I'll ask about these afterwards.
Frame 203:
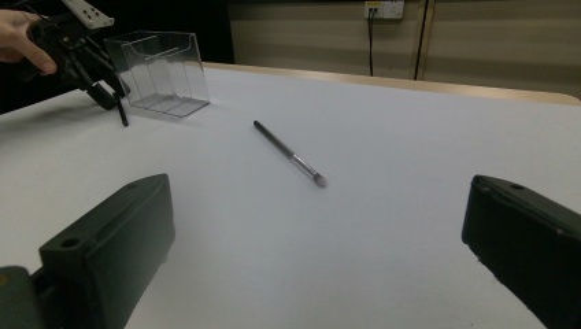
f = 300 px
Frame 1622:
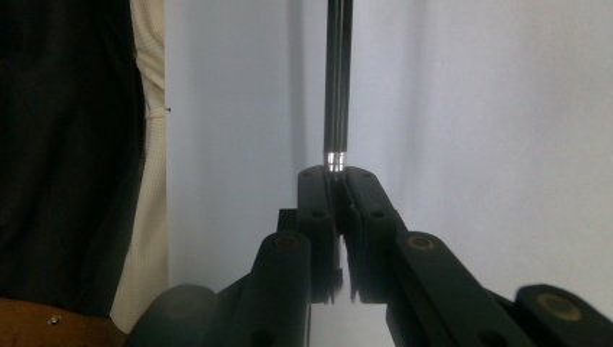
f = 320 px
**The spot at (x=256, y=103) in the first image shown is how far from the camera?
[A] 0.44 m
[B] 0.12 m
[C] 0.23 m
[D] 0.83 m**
A

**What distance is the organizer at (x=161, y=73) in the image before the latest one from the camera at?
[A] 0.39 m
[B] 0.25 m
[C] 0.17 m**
A

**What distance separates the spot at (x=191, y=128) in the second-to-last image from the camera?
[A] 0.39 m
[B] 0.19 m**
A

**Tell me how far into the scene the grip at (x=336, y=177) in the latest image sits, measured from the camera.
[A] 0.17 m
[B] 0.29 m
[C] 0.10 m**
C

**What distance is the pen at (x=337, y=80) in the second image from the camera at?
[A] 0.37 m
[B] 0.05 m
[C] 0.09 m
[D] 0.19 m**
C

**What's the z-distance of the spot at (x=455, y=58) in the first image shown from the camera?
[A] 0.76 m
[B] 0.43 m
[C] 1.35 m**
C

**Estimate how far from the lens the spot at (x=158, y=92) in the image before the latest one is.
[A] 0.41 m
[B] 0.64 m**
A

